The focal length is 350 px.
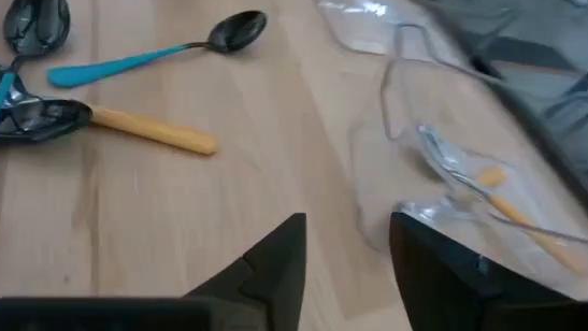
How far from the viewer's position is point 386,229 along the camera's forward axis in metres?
0.282

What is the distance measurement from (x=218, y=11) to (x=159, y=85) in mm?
140

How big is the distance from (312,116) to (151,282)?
0.199m

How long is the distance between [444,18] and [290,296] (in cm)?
60.7

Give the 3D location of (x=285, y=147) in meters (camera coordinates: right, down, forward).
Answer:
(-0.007, -0.015, 0.300)

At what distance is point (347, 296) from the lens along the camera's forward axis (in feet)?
0.780

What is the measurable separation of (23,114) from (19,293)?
0.356 ft

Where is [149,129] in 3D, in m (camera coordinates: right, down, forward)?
(-0.104, -0.026, 0.259)

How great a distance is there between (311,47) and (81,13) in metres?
0.226

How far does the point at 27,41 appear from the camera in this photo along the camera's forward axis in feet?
0.880

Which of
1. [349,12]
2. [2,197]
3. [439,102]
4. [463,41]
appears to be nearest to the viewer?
[2,197]

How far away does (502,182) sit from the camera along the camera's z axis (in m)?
0.368

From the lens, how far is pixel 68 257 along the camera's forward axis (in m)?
0.200

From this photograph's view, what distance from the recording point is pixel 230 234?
0.780 ft

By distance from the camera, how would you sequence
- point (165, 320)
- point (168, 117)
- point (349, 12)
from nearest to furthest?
point (165, 320)
point (168, 117)
point (349, 12)

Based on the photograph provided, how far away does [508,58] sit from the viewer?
8.504 ft

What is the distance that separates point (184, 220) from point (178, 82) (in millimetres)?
133

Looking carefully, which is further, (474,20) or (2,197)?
(474,20)

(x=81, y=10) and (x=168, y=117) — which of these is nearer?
(x=168, y=117)

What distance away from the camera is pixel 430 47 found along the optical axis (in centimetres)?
50.5

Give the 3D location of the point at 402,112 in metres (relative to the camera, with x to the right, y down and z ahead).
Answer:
(0.123, -0.060, 0.389)

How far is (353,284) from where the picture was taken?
24.4 cm

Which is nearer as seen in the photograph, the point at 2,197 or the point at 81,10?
the point at 2,197
